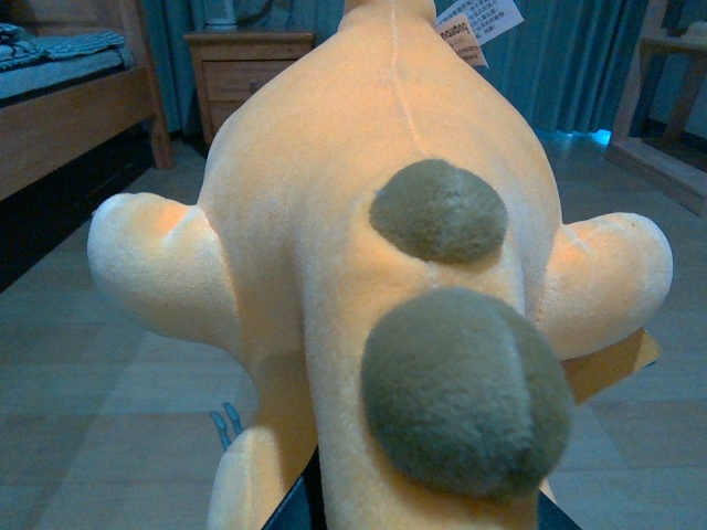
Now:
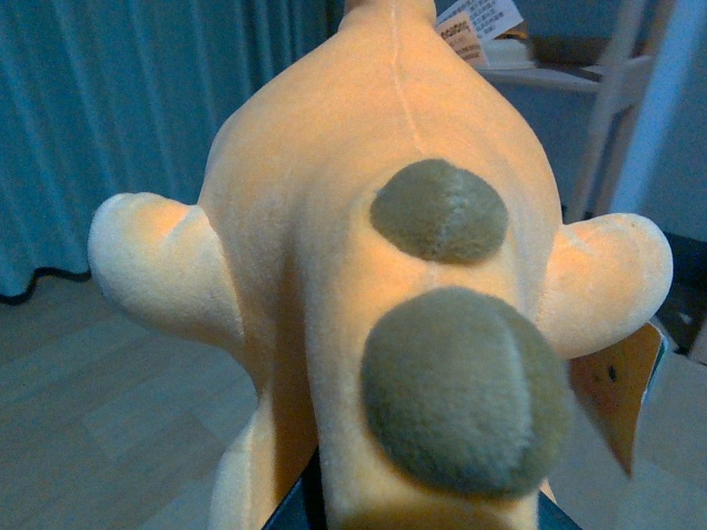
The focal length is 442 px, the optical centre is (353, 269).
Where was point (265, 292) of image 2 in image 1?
moved
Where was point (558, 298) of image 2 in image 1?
moved
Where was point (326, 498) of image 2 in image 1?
on the gripper
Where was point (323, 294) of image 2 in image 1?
moved
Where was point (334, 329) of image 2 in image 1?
moved
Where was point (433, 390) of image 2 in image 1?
on the gripper
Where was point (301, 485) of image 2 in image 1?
on the gripper
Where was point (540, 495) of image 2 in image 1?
on the gripper
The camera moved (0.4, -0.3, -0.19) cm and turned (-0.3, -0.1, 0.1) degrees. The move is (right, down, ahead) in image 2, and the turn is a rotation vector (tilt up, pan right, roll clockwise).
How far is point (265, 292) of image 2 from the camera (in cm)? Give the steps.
Same point in image 1: it moved, so can't triangulate
Estimated depth ≈ 10.3 cm
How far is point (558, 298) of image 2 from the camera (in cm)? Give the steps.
Same point in image 1: it moved, so can't triangulate
Estimated depth ≈ 12.0 cm
